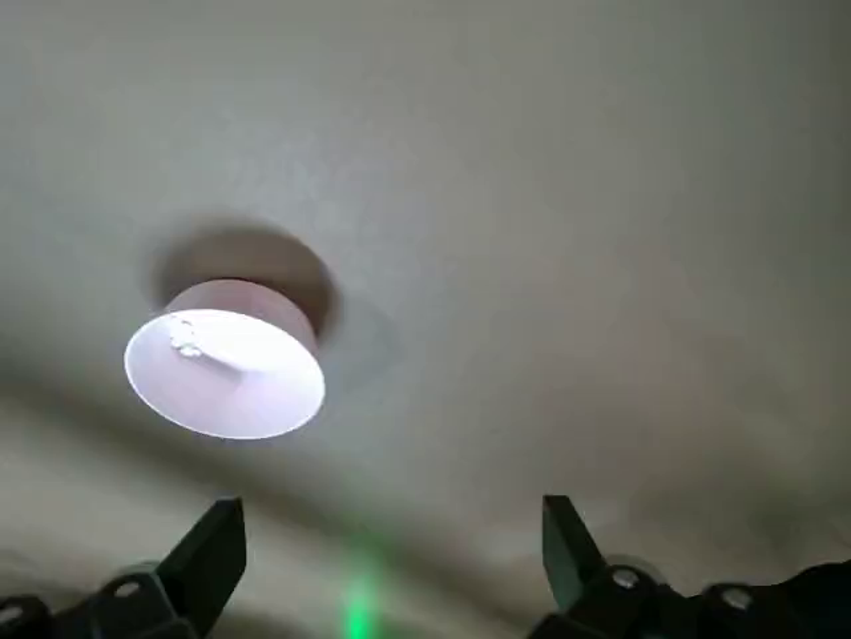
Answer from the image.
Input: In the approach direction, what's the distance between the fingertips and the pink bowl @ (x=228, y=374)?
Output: ~21.1 cm
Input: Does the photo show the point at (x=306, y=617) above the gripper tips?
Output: no
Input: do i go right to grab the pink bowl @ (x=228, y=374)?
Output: no
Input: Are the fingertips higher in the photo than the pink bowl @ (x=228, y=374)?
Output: no
